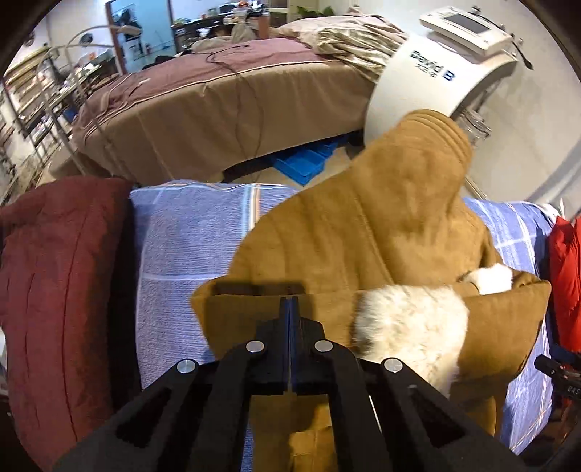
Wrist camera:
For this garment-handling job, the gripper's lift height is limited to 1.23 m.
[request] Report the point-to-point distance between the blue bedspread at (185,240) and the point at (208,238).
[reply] 3.3 cm
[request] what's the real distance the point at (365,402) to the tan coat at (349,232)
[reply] 18.3 cm
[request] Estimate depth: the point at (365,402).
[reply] 4.9 cm
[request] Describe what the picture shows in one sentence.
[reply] A black gripper is above a tan coat with white fleecy parts lying on a blue patterned cover, with another covered bed-like surface and a white machine in the background.
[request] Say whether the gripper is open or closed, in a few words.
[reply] It looks closed.
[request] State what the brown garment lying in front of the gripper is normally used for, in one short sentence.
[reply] It is normally worn to keep a person warm.
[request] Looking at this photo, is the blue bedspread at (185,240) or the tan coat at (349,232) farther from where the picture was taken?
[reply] The blue bedspread
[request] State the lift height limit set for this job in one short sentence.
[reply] The lift height limit is 1.23 m.
